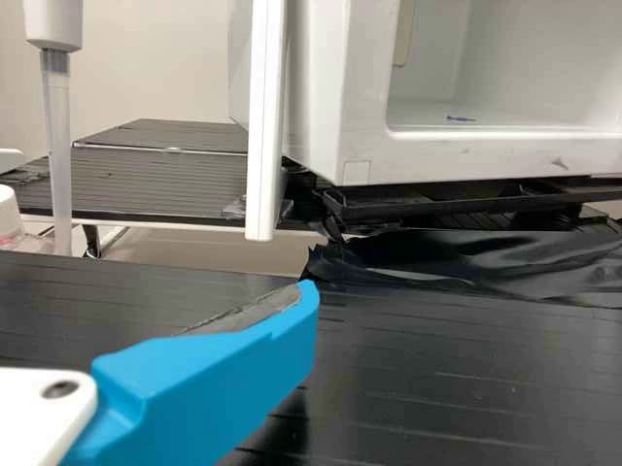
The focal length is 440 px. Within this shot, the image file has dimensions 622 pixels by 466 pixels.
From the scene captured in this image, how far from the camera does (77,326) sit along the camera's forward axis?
0.217 meters

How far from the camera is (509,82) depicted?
508 millimetres

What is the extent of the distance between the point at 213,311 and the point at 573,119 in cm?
39.4

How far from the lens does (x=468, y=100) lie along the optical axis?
0.577 metres

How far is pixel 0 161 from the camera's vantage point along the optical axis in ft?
1.450

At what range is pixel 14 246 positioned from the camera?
0.320 metres

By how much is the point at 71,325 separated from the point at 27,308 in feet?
0.106

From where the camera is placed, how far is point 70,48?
286 mm

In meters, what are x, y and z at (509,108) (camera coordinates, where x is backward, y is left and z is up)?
(-0.510, -0.230, 0.144)

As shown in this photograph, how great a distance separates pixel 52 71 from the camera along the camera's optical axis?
0.290 meters

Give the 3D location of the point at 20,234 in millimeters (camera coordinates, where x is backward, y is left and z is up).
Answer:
(-323, 213, -2)

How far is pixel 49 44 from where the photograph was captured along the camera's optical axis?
27.8cm

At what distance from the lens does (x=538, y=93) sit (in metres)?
0.467

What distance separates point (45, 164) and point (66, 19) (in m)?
0.284

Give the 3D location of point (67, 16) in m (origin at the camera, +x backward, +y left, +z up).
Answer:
(-0.277, 0.154, 0.137)
